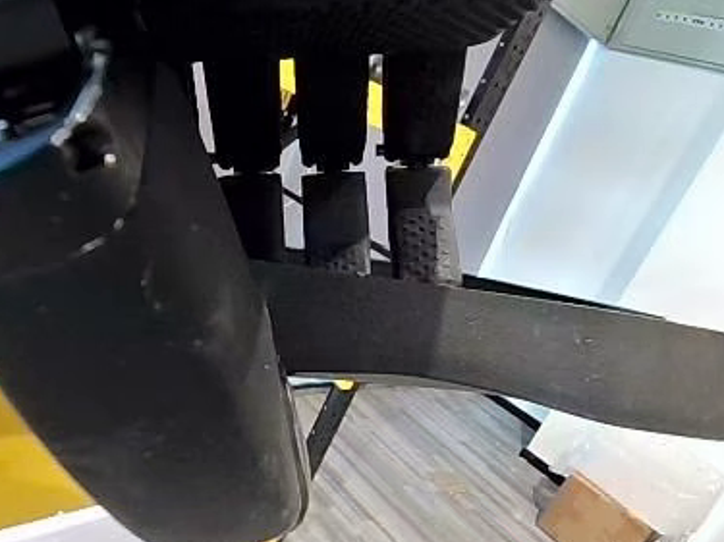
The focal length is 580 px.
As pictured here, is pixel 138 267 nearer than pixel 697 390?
Yes

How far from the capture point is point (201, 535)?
0.322 ft

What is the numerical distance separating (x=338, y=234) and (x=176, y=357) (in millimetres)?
74

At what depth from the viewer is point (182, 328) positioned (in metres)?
0.066

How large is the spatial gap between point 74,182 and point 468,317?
0.256 ft

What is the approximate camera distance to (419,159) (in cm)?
13.3

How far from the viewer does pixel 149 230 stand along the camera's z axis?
0.057 metres

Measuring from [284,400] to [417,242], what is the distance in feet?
0.162

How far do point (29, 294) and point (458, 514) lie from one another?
6.283 ft

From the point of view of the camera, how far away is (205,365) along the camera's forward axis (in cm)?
7.2

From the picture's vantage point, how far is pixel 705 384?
5.26 inches

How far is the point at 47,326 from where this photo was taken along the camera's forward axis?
0.059 meters

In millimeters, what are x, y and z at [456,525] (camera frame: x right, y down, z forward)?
(264, 734, 1746)

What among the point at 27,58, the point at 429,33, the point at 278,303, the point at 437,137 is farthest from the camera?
the point at 437,137

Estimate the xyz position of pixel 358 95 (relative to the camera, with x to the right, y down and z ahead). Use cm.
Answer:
(-0.1, -3.8, 12.7)

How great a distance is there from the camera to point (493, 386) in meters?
0.114

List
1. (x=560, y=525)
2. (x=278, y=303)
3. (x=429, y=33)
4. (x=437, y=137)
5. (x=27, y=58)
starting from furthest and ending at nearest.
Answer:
(x=560, y=525) > (x=437, y=137) > (x=278, y=303) > (x=429, y=33) > (x=27, y=58)

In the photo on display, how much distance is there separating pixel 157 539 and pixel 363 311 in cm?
5.4

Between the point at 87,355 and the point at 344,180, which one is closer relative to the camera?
the point at 87,355

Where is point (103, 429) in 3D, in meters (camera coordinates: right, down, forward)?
(-0.033, 0.021, 0.072)

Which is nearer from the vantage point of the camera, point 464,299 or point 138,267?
point 138,267

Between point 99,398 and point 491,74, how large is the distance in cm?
88.0

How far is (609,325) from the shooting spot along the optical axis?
0.400 ft
